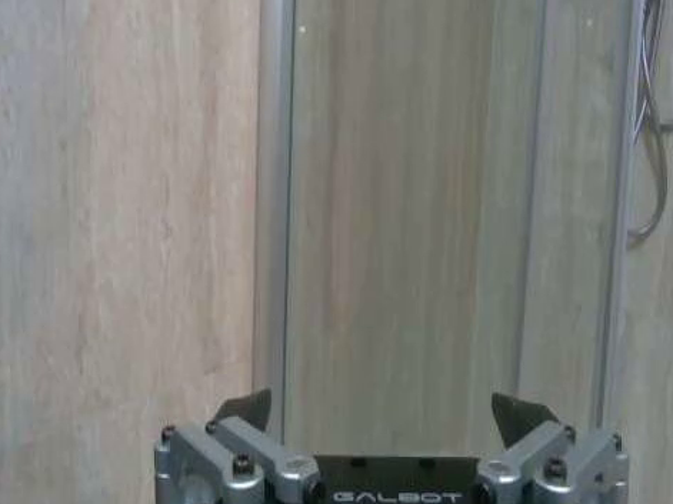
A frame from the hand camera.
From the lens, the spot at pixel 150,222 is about 0.54 metres away.
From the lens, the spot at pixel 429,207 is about 0.93 metres away.
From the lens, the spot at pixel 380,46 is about 0.79 metres away.
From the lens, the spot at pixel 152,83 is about 0.52 metres away.
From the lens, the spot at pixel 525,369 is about 1.16 metres away.
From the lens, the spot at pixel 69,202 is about 0.47 metres away.
